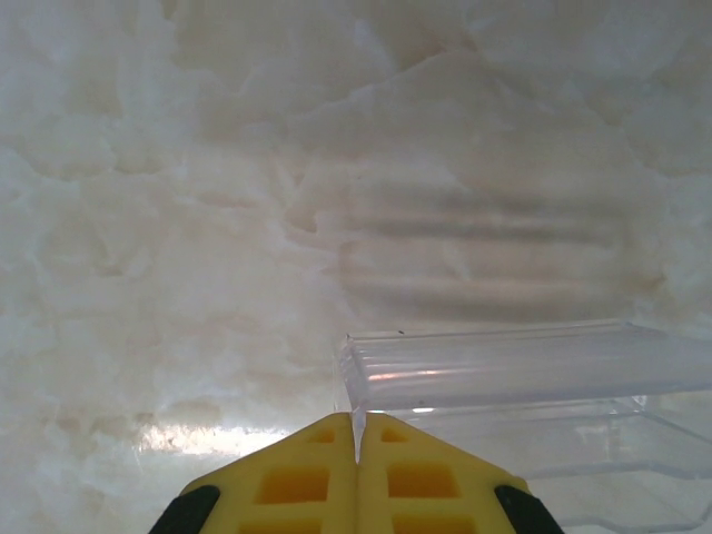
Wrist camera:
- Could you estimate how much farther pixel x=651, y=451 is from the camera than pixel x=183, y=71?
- about 0.028 m
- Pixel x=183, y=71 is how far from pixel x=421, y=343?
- about 0.151 m
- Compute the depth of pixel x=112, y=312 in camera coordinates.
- about 0.191 m
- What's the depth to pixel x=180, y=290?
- about 0.190 m
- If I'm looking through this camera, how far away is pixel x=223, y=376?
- about 0.196 m
